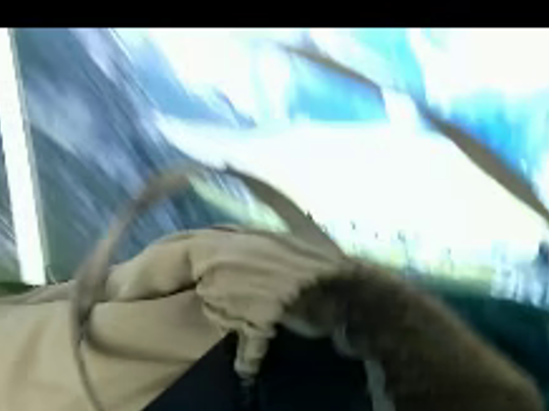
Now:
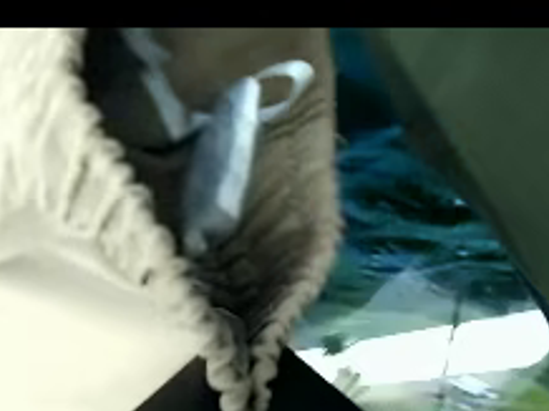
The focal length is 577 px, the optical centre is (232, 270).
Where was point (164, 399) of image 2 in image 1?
on the gripper
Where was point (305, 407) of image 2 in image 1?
on the gripper
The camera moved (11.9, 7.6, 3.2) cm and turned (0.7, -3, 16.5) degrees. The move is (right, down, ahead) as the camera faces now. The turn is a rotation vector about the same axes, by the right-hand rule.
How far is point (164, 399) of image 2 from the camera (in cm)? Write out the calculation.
Same point in image 1: it moves with the camera, so can't triangulate
Estimated depth: about 11.9 cm
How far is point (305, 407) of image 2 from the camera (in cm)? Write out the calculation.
Same point in image 1: it moves with the camera, so can't triangulate
Estimated depth: about 11.6 cm
